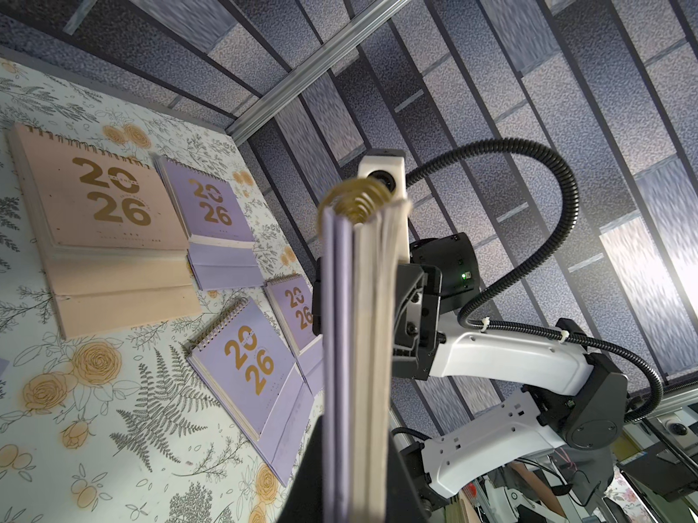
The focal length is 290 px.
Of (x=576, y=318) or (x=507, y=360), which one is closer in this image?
(x=507, y=360)

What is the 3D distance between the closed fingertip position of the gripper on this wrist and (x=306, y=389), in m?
0.471

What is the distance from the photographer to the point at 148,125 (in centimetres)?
48.0

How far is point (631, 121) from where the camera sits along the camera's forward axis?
60.0 centimetres

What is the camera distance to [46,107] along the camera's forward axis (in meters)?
0.342

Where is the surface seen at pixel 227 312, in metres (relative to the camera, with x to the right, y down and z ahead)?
(-0.187, 0.073, 0.450)

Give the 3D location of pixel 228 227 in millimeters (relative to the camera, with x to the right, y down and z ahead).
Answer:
(-214, -57, 522)

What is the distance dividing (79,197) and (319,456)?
385 millimetres

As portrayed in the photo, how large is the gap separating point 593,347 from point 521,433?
0.142m

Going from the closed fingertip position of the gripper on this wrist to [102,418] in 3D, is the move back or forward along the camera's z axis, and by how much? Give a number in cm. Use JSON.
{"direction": "forward", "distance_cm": 16.2}

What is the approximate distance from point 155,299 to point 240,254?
0.646 ft

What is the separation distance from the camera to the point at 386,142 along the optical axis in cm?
71.7

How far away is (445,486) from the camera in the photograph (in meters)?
0.456

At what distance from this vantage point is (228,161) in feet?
2.157

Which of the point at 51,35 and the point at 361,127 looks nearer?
the point at 51,35

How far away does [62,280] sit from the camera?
0.274 meters

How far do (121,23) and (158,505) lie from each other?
56.0 centimetres

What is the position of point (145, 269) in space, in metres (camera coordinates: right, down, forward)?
(-0.250, 0.010, 0.357)

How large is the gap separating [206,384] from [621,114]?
880 millimetres

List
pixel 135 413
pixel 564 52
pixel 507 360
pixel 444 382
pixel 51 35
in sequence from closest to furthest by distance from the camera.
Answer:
pixel 135 413 < pixel 507 360 < pixel 51 35 < pixel 564 52 < pixel 444 382

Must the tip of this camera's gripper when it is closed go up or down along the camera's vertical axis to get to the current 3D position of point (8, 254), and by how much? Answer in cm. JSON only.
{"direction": "up", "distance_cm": 5.6}

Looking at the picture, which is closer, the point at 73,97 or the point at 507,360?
the point at 507,360

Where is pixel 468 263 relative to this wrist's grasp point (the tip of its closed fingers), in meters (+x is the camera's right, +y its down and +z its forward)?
(0.118, -0.048, 0.196)

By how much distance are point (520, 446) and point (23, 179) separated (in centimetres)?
64.9

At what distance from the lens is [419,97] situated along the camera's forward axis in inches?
26.98

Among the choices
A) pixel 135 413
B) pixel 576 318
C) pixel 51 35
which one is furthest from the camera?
pixel 576 318

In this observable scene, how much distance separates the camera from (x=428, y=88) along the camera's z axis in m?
0.678
